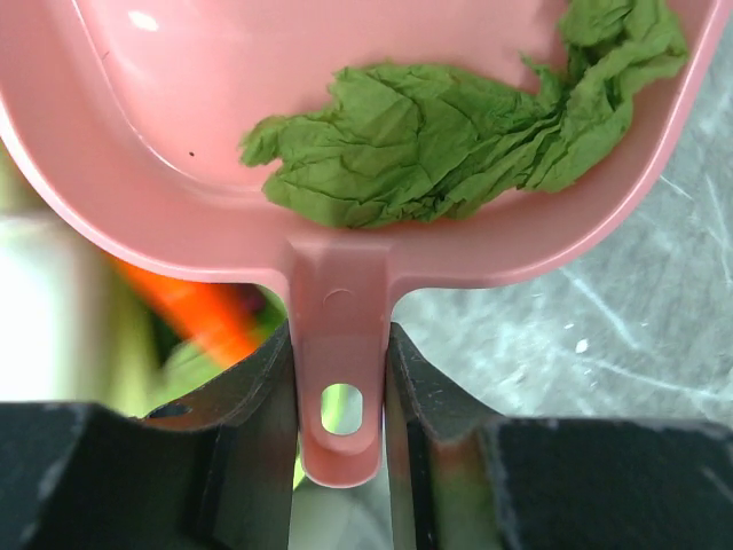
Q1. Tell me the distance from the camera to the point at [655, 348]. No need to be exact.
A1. 273 mm

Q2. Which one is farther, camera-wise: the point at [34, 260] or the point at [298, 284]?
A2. The point at [34, 260]

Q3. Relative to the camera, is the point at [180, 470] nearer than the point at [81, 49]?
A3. Yes

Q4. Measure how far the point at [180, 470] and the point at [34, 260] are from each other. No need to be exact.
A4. 174 mm

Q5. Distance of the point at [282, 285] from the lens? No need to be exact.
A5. 111 mm

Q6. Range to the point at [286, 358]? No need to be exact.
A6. 109 mm

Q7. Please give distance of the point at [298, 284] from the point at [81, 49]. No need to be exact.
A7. 79 mm

